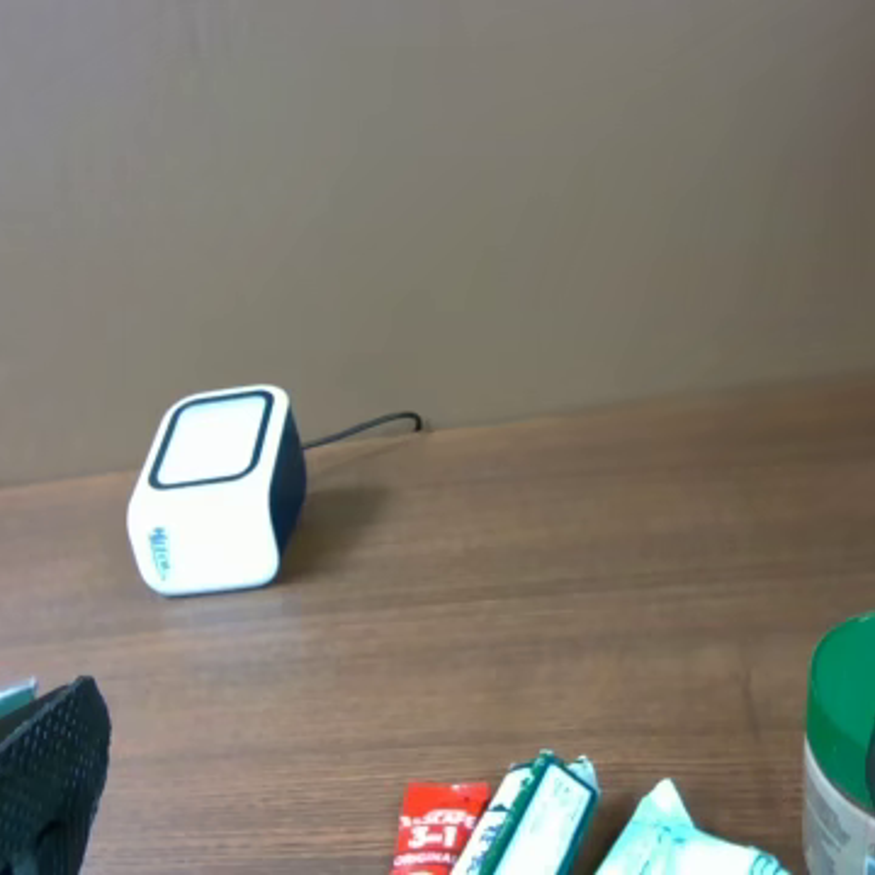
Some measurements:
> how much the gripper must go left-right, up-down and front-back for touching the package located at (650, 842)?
I'd say 0.052 m right, 0.153 m down and 0.104 m forward.
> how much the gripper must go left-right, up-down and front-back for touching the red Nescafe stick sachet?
I'd say 0.017 m left, 0.172 m down and 0.134 m forward.
